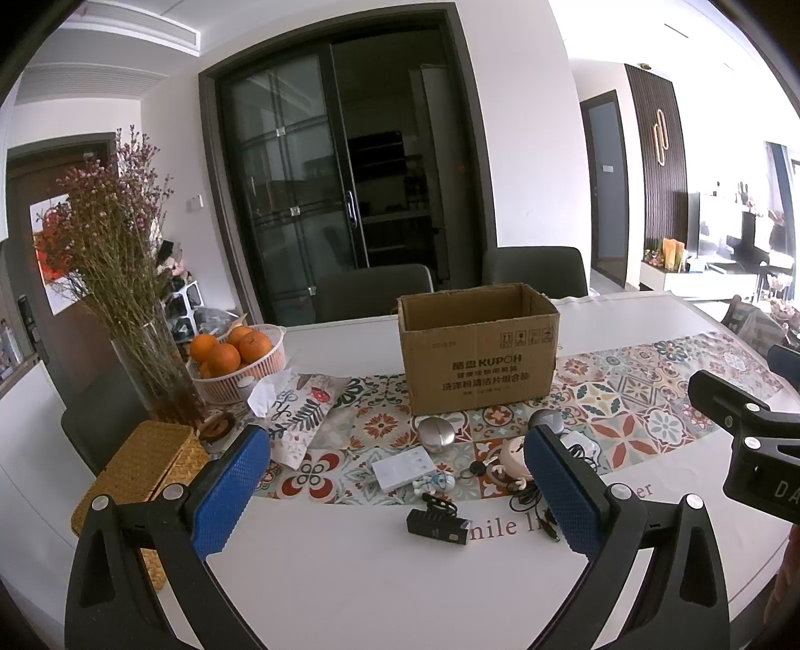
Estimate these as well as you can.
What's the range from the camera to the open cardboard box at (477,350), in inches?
Roughly 16.2 in
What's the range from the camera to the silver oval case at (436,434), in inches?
Roughly 15.9 in
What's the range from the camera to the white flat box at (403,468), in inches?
Roughly 14.7 in
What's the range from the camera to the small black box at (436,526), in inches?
Roughly 11.1 in
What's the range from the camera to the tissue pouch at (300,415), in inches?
Roughly 17.4 in
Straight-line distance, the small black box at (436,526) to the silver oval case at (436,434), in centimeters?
Roughly 14.1 cm
